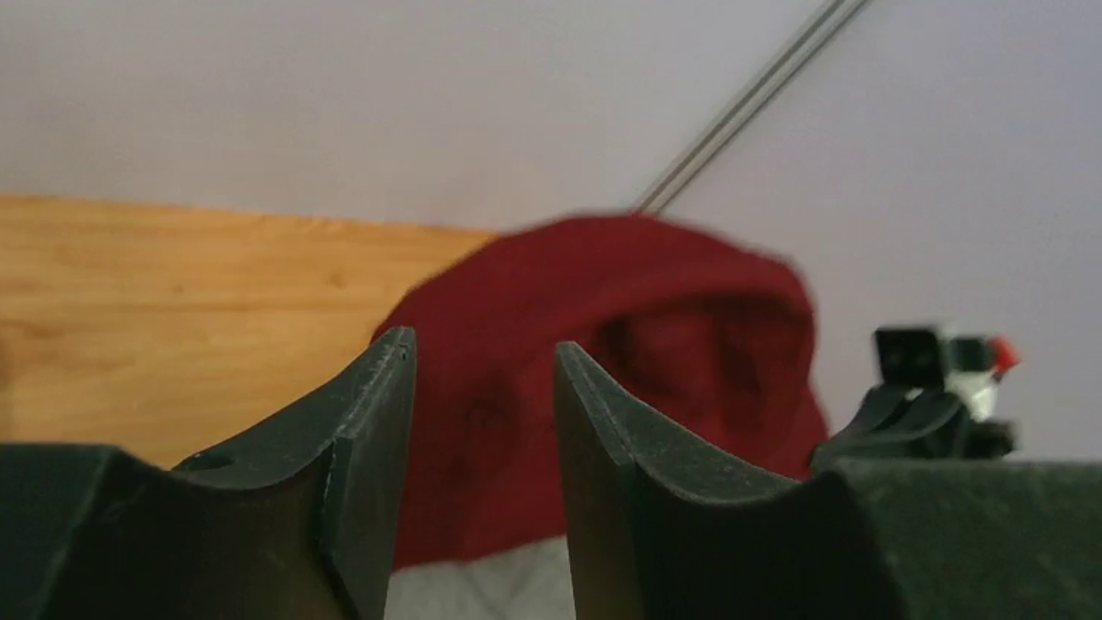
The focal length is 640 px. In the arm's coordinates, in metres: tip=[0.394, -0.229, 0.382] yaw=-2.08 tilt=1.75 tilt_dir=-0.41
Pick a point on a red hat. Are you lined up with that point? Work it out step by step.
Red hat: pixel (681, 309)
Where the gripper would land if it went straight down: below the image
Error right in the image ≈ 0.081 m
Error up in the image ≈ 0.066 m
Image right, in the arm's axes = (cos(yaw), sin(yaw)) = (cos(-2.08), sin(-2.08)) = (-0.487, -0.873)
Image up, in the arm's axes = (-sin(yaw), cos(yaw)) = (0.873, -0.487)
Move = error right · image right + error up · image up = 0.081 · (-0.487, -0.873) + 0.066 · (0.873, -0.487) = (0.018, -0.103) m
New position = tip + move = (0.394, -0.229) + (0.018, -0.103) = (0.412, -0.332) m
Distance to move = √(0.018² + (-0.103)²) = 0.105 m
Lined up (within 0.02 m)? 0.105 ≥ 0.02, so no
